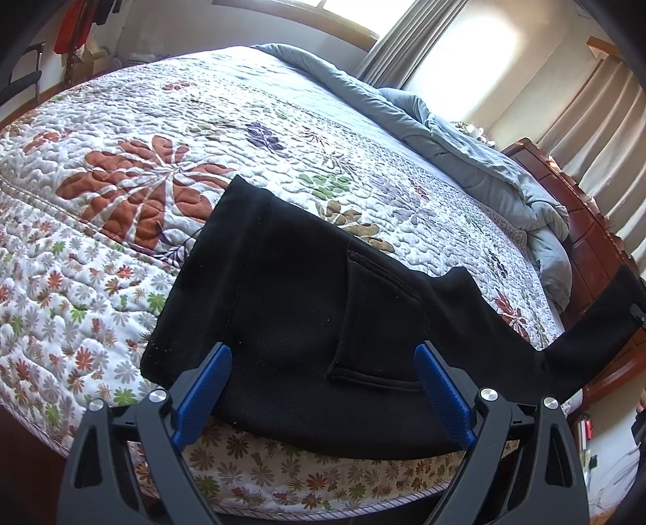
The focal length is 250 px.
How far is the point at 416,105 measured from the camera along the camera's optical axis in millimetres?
982

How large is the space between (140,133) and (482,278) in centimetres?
59.0

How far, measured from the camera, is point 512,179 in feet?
2.457

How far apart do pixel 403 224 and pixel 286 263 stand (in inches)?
10.33

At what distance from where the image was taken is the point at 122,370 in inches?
3.82

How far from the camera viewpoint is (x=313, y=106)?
69.3 cm

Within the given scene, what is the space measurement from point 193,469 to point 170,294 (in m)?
0.097

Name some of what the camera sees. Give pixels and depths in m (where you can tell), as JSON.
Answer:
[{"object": "headboard", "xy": [598, 259]}, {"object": "bed", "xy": [121, 283], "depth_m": 0.125}, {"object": "black pants", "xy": [291, 323], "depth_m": 0.143}]

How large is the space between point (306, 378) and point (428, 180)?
719 millimetres

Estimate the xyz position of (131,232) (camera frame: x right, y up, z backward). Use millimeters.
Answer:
(-149, 33, -148)

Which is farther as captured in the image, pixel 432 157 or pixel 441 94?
pixel 441 94

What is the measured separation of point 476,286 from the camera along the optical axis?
0.296 metres

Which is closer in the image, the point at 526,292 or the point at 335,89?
the point at 526,292

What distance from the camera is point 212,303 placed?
0.395 feet

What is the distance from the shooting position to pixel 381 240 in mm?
306

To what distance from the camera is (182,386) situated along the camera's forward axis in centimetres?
7.4

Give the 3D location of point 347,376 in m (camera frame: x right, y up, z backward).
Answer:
(0.015, -0.063, -0.146)

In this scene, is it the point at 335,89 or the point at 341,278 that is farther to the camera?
the point at 335,89
